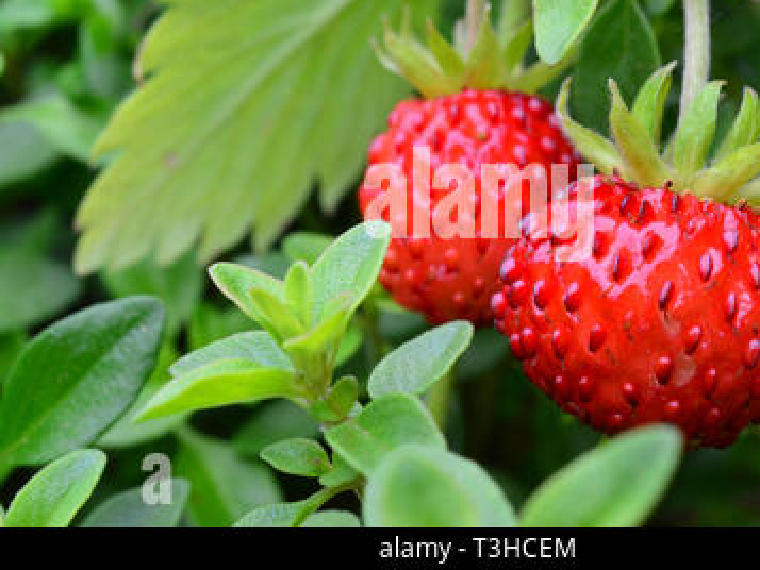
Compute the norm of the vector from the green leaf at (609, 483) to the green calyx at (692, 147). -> About 2.6 cm apart.
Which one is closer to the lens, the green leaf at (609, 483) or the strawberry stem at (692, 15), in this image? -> Closer: the green leaf
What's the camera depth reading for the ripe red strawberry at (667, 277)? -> 8.7 cm.
